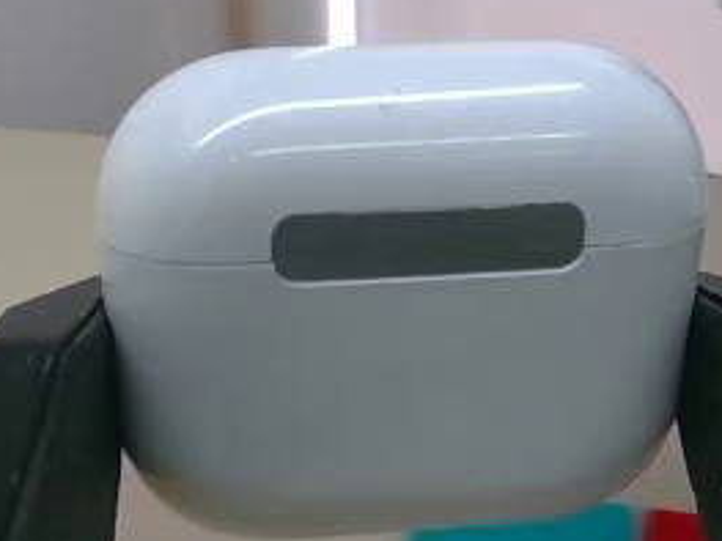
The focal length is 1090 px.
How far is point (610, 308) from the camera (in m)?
0.087
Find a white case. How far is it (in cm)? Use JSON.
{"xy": [380, 330], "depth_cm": 8.6}
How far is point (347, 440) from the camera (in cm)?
9.0
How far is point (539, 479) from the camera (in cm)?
9.3
